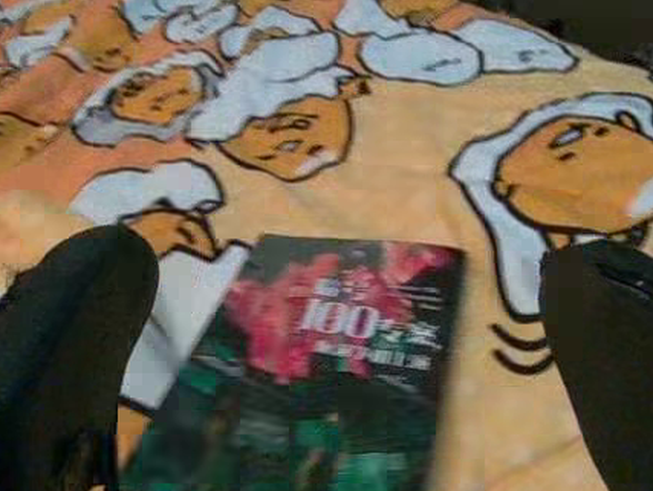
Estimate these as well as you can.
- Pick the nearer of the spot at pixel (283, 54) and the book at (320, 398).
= book at (320, 398)
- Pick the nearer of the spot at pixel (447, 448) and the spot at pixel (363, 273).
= spot at pixel (447, 448)
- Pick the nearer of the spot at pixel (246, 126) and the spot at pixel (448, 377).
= spot at pixel (448, 377)
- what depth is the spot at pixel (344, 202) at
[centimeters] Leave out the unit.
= 44.0
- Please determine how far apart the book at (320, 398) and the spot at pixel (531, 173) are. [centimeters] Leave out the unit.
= 22.2
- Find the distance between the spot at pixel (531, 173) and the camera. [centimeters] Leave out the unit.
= 43.3
